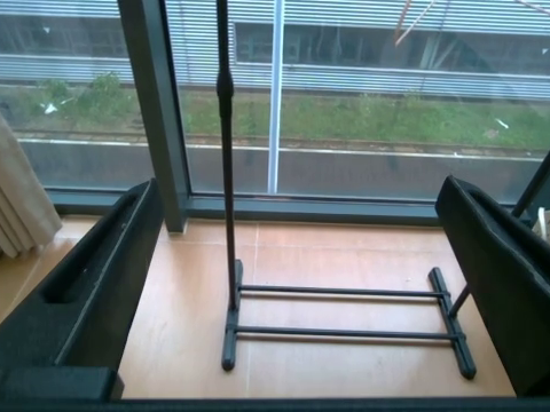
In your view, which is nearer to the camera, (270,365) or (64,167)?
(270,365)

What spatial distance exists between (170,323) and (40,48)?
89.5cm

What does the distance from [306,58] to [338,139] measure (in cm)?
31.0

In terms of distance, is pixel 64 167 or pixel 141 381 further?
pixel 64 167

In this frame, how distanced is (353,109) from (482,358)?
2.649 ft

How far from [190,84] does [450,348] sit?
1.038 meters

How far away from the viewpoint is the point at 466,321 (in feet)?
3.292

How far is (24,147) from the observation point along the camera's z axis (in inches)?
52.30

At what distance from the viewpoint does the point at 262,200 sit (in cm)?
138.0

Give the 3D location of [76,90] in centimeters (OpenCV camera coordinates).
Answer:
(-63.8, -37.1, 119.5)

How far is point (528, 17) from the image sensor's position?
1060mm

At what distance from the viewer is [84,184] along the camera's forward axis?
1.440m

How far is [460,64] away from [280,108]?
571mm

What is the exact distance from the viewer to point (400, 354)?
0.936 meters

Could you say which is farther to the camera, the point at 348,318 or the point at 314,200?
the point at 314,200

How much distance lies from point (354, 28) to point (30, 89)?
3.363ft

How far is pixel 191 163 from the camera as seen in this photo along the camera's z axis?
4.364 feet

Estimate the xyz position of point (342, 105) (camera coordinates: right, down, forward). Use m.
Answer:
(0.219, -0.327, 1.217)

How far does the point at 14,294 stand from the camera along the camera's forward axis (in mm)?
1120

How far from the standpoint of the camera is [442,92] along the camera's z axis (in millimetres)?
1207

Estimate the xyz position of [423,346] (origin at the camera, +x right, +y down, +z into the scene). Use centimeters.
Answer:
(38.0, 36.0, 95.0)
